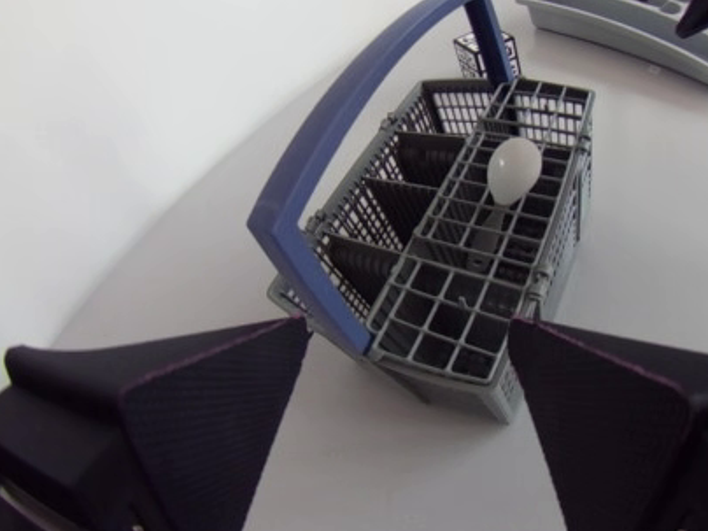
**Range to the spot at pixel column 442, row 212?
A: 41.4 cm
B: 153.1 cm
C: 79.6 cm
D: 21.5 cm**
D

**For the spot at pixel column 603, row 135 and the spot at pixel column 426, row 284, how much farther from the camera is the first?
A: 12.9 cm
B: 3.0 cm
C: 26.8 cm
D: 6.2 cm**
A

**Distance from the spot at pixel column 181, row 135 to the spot at pixel column 379, row 318?
A: 55.0 cm
B: 17.1 cm
C: 30.6 cm**
A

